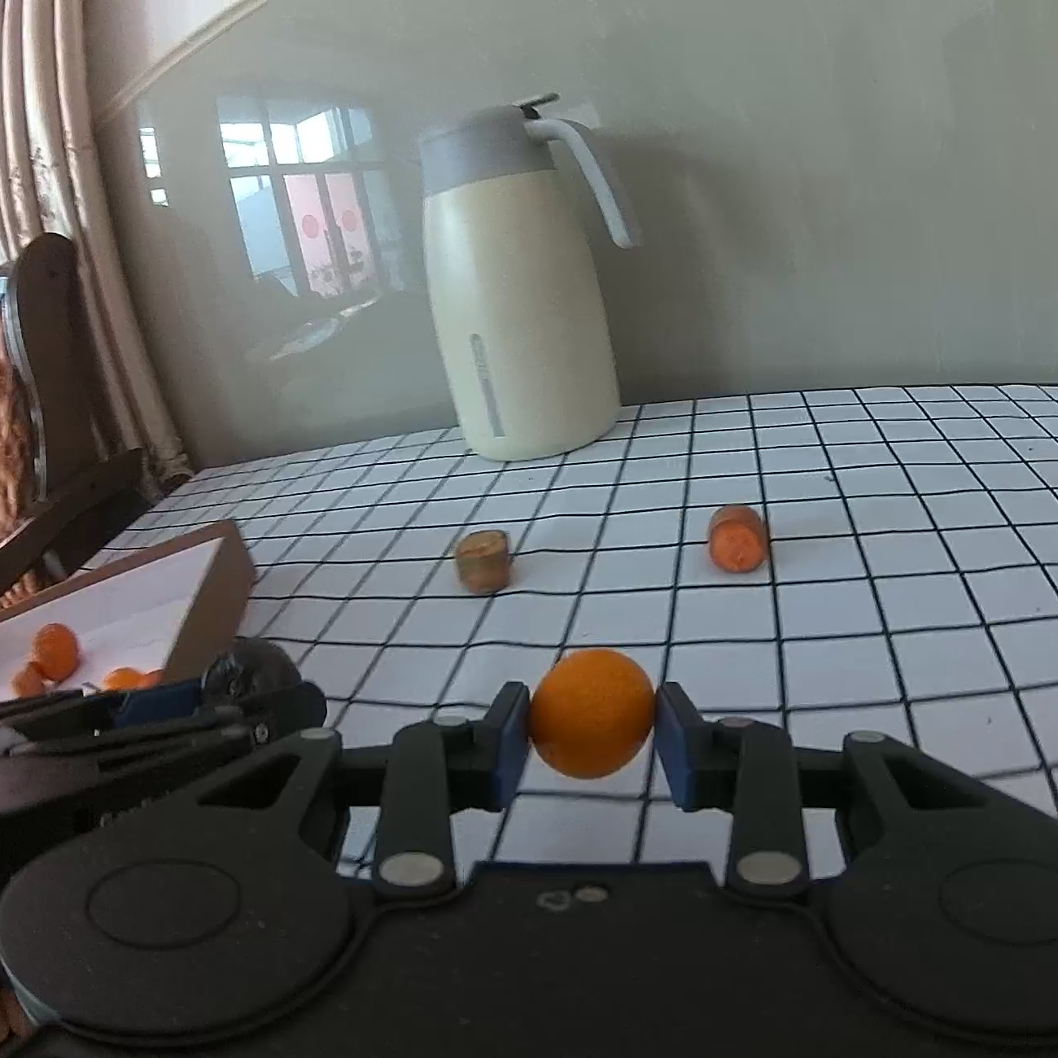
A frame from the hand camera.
Q1. Toward the cream thermos jug: must the cardboard box at (166, 608) shift left or right in the frame?
A1. Right

Q2. If the robot picked up the orange stub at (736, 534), would it need to carry it left or right to reach the cream thermos jug?
A2. Left

Q3. Quick check: is the orange stub less than 1.8 in wide?
A3. Yep

Q4. vertically in the picture, does the orange stub go down or up to reach the cream thermos jug?
A4. Up

Q5. In the image, is the cardboard box at (166, 608) up or down from the cream thermos jug?
A5. Down

